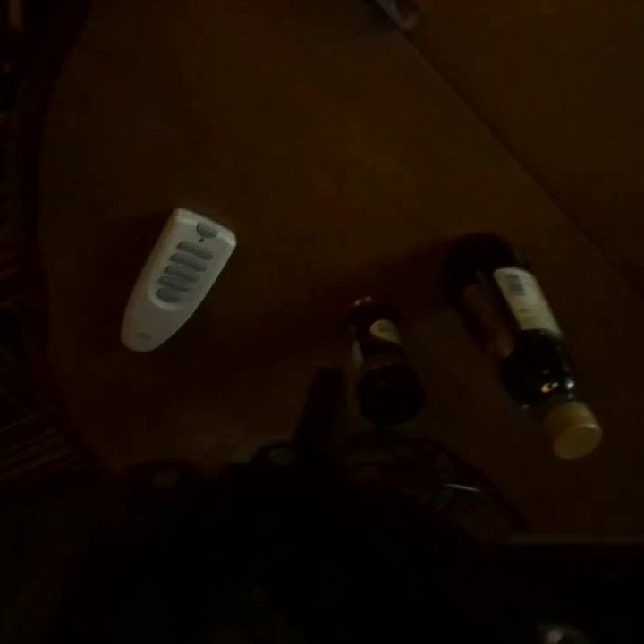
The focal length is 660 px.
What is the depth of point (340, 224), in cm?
52.8
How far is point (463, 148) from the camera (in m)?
0.512
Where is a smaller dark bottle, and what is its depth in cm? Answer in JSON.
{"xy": [387, 387], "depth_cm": 49.2}
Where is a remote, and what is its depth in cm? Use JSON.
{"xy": [185, 265], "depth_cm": 49.3}
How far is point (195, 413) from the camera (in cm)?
62.2
